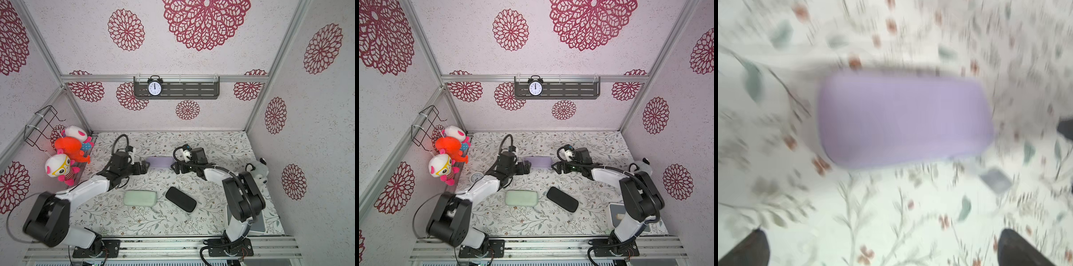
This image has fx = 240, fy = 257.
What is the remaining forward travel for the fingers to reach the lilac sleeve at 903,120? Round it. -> about 4 inches
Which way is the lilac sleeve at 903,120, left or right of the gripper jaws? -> right
